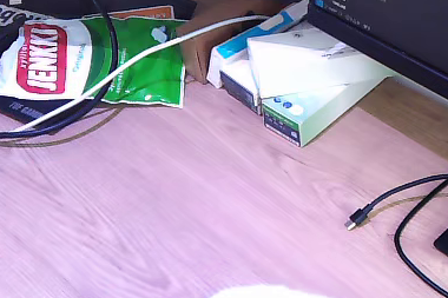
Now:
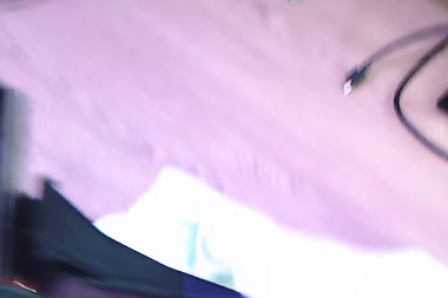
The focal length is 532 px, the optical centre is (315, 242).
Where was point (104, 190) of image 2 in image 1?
out of view
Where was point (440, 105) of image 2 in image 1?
[437, 244]
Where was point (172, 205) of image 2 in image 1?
out of view
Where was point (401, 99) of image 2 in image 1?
[401, 237]
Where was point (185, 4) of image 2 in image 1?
[205, 147]
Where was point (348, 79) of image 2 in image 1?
[351, 216]
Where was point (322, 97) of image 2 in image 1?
[328, 234]
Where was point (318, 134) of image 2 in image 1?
[324, 269]
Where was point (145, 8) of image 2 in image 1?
[169, 150]
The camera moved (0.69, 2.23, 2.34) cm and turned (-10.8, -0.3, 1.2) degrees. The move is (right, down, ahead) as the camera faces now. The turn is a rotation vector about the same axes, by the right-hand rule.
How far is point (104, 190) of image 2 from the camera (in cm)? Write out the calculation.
Match in image 1: out of view, so can't triangulate
Depth ≈ 38.0 cm
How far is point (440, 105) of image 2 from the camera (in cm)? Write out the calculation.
Match in image 1: (437, 244)
Lens distortion: small
With the camera's turn undone = (437, 244) rotated by (10.8, 0.3, -1.2) degrees = (441, 140)
Parallax in y = 140 − 105 = 35 px
Pixels from centre = 140 − 242 = -102 px
Depth = (focal length × move down − pixels from centre × move ahead) / parallax = (532 × 2.23 − (-102) × 2.34) / 35 = (1186.36 − (-238.68)) / 35 = 1425.04 / 35 = 40.7 cm
